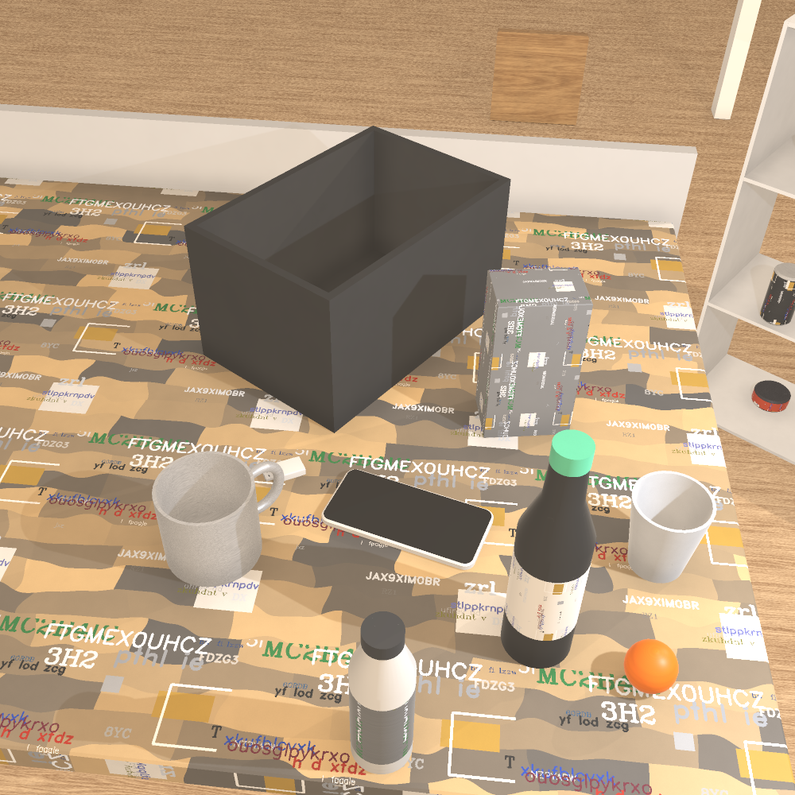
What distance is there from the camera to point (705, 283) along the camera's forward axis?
2.711m

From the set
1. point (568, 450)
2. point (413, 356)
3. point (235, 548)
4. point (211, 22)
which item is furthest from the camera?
point (211, 22)

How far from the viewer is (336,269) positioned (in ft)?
3.962

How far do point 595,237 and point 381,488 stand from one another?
0.551 meters

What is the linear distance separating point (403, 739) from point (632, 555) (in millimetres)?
283

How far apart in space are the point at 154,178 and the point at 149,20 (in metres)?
3.148

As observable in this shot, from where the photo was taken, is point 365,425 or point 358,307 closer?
point 358,307

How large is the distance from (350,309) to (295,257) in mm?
238

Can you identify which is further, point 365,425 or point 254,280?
point 365,425

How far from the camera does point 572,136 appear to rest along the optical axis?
3.376m

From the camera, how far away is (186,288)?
1.184m

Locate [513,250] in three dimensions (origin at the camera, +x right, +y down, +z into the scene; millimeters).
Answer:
(154, -195, 1263)

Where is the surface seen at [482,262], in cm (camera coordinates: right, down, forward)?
(9.8, -15.4, 109.4)

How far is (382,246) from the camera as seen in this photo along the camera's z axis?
124.0 cm

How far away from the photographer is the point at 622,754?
0.737 metres

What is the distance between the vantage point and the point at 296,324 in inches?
36.92

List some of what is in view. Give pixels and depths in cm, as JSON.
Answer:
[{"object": "bottle", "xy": [381, 696], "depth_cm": 65.0}, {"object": "mug", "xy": [207, 500], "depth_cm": 89.5}]

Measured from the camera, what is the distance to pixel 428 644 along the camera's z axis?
80.7cm
